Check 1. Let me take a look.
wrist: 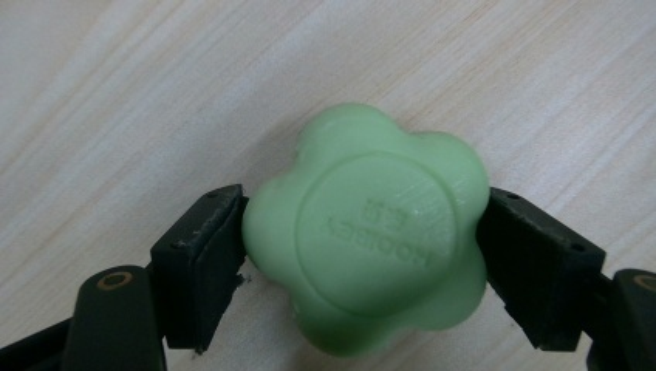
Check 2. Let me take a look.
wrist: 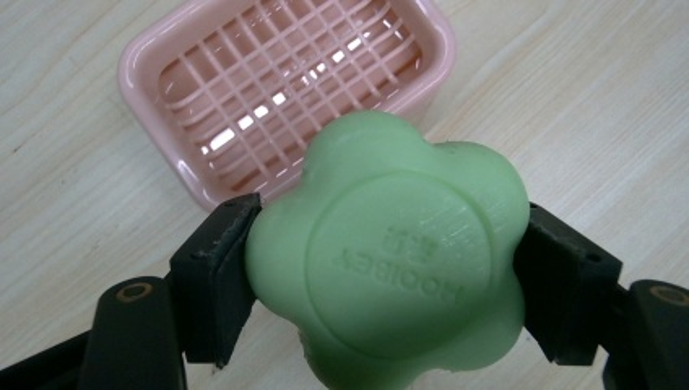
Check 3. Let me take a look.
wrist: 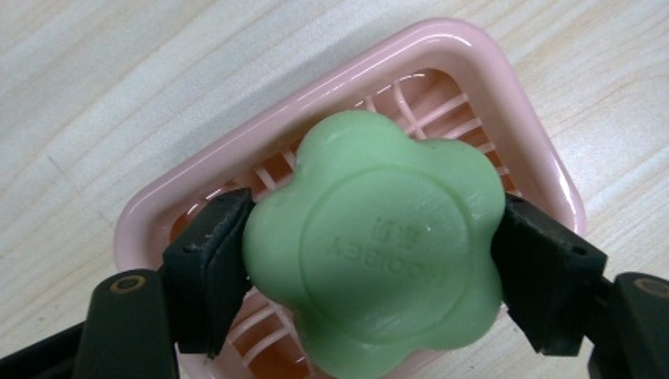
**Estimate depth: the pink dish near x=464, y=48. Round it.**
0.09m

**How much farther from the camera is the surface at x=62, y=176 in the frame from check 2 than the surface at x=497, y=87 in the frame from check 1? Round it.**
0.05m

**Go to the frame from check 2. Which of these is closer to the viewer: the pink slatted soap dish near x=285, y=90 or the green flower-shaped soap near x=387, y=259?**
the green flower-shaped soap

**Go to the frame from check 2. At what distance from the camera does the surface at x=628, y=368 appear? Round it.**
0.06m

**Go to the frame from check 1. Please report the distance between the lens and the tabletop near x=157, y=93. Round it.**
0.11m

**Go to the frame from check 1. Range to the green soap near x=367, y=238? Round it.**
0.07m

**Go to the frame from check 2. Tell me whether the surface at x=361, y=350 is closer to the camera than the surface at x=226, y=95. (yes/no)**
yes

